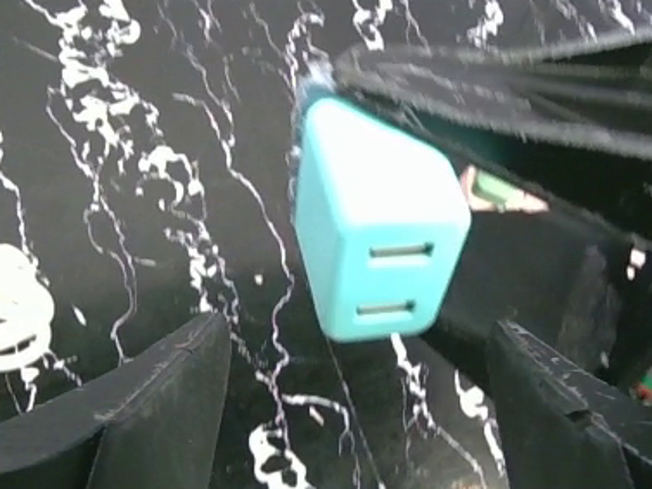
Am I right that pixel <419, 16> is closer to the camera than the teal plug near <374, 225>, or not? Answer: Nope.
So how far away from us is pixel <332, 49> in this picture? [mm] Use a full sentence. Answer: Seen from the camera, pixel <332, 49> lies at a depth of 526 millimeters.
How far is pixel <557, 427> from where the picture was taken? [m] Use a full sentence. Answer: The camera is separated from pixel <557, 427> by 0.100 meters.
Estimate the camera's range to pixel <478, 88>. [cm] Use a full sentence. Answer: In camera coordinates, pixel <478, 88> has a depth of 13.2 centimeters.
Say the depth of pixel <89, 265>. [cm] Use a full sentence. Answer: The depth of pixel <89, 265> is 38.9 centimeters.
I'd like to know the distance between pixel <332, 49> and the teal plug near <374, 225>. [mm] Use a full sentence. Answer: In the real scene, pixel <332, 49> and the teal plug near <374, 225> are separated by 434 millimeters, point to point.
